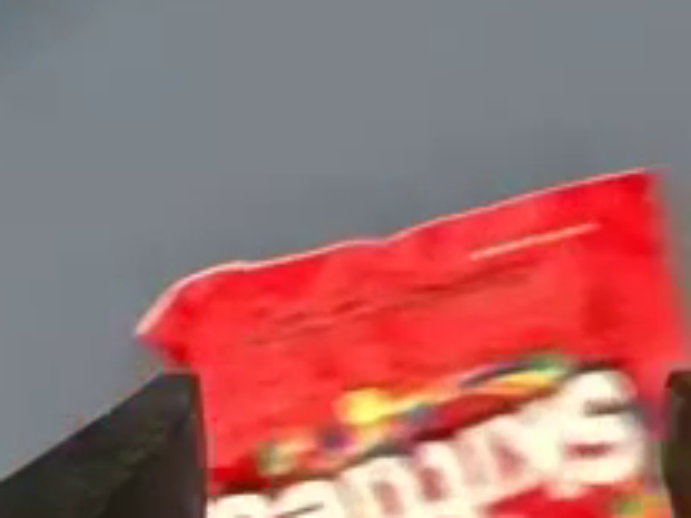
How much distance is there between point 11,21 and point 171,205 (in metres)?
0.04

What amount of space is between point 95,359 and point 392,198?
0.166ft

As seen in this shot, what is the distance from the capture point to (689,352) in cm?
15.3

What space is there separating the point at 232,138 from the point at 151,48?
0.02m

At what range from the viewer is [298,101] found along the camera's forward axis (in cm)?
16.8

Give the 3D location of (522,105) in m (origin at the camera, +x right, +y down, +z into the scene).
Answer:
(0.027, -0.023, 0.165)

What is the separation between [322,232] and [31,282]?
0.04m

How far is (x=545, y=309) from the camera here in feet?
0.49

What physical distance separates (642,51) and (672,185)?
2.1cm

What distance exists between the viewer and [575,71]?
165 millimetres

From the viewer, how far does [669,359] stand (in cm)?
15.1

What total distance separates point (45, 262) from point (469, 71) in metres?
0.07

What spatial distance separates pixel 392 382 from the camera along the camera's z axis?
0.479 ft

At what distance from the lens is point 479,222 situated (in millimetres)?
155

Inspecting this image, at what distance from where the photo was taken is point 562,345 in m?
0.15

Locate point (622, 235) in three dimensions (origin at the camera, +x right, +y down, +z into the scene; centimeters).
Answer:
(3.9, -0.3, 15.4)

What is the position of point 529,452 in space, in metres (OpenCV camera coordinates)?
(0.024, 0.026, 0.144)

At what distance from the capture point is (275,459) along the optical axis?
142 millimetres
